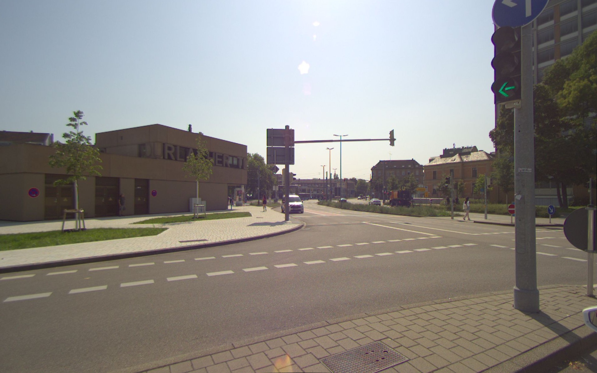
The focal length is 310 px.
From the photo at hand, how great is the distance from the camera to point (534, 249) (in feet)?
27.0

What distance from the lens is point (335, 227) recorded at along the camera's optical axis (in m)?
14.2

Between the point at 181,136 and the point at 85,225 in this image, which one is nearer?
the point at 85,225

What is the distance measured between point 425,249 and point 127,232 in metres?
10.9

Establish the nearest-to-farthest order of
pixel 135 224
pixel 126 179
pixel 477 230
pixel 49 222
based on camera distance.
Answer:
pixel 477 230 → pixel 135 224 → pixel 49 222 → pixel 126 179

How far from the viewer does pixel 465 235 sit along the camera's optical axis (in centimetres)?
1100

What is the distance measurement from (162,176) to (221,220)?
12.2m

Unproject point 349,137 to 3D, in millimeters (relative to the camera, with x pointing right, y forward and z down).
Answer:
(3461, 21805, -3505)

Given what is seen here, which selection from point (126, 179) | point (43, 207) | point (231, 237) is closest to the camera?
point (231, 237)

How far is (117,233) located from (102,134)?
870 inches

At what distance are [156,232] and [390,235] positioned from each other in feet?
30.6

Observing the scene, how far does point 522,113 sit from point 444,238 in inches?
1437

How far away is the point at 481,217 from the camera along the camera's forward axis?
20215 millimetres

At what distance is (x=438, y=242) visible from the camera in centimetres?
934

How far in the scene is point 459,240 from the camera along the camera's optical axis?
968 centimetres

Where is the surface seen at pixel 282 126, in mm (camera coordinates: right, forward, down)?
(-1249, 21110, -4107)

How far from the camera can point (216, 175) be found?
33.3 meters

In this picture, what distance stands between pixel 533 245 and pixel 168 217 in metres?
20.1

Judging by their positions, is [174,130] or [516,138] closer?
[174,130]

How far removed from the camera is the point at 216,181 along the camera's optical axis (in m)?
33.3

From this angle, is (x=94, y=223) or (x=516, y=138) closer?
(x=94, y=223)

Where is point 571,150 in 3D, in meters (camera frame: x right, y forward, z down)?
(28.18, 31.83, -3.81)

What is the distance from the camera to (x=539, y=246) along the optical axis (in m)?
8.68
